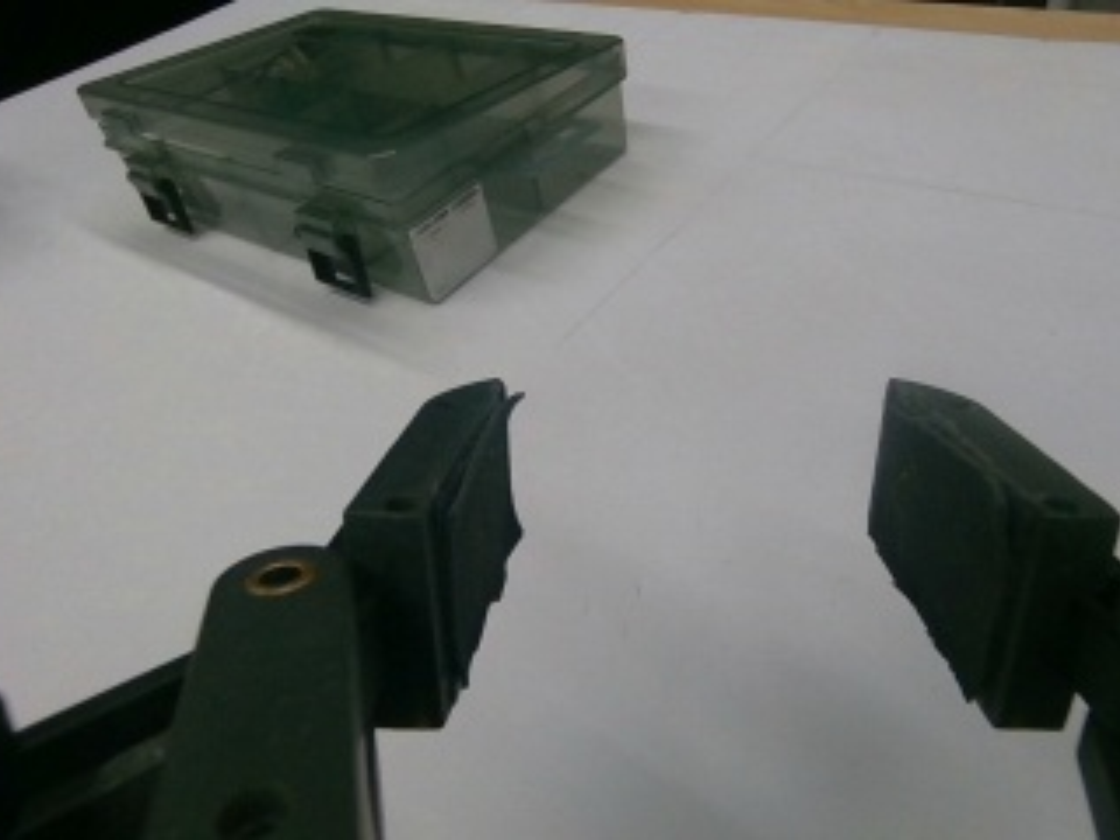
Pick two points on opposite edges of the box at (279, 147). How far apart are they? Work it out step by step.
Real span: about 20.5 cm
Opposite edges: (106, 133), (595, 174)
Apparent span = sqrt((595 - 106)^2 + (174 - 133)^2) = 491 px
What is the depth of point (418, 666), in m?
0.075
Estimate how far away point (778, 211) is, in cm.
28.5
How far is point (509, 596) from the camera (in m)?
0.181
